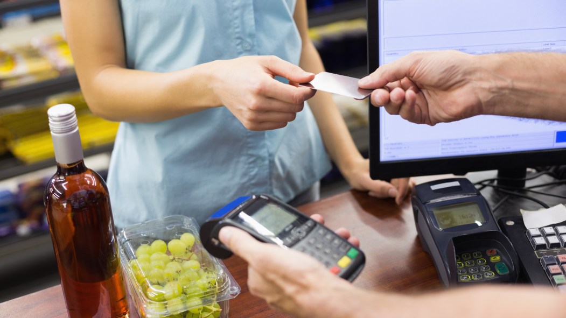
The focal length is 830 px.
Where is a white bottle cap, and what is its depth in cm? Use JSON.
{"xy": [65, 133], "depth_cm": 84.7}
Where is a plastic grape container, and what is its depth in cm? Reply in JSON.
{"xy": [173, 270], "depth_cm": 91.5}
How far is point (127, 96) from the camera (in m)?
1.123
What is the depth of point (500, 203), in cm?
115.2
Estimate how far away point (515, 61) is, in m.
0.974
